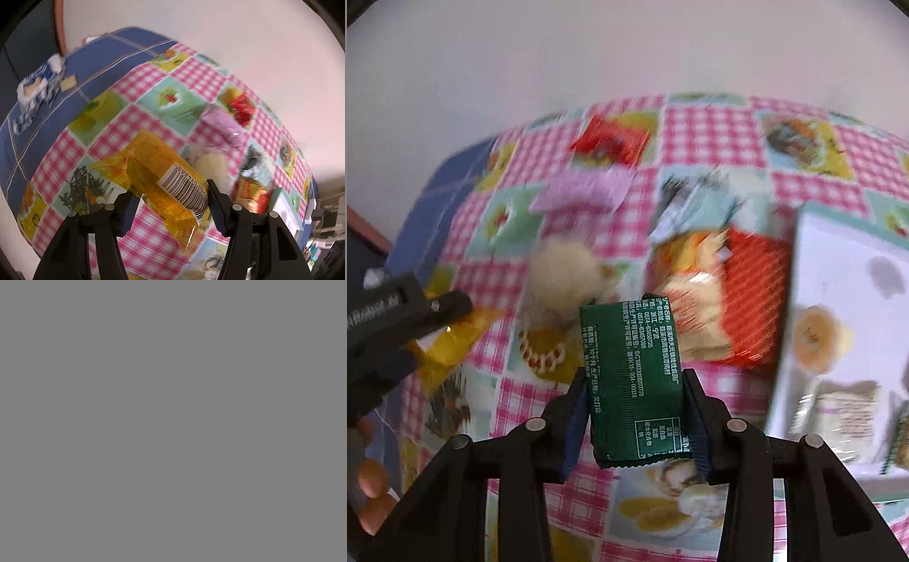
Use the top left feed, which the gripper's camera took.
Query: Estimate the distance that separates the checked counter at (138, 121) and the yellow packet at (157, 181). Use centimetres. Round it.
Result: 16 centimetres
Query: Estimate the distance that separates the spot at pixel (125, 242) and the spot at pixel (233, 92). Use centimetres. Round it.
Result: 40 centimetres
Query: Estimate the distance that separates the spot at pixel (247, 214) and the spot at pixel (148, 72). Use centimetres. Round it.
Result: 30 centimetres
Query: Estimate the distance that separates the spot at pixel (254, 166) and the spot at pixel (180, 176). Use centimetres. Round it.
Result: 20 centimetres
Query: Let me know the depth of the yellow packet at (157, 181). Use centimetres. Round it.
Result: 8 centimetres
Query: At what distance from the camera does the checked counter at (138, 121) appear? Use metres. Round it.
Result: 0.22 metres
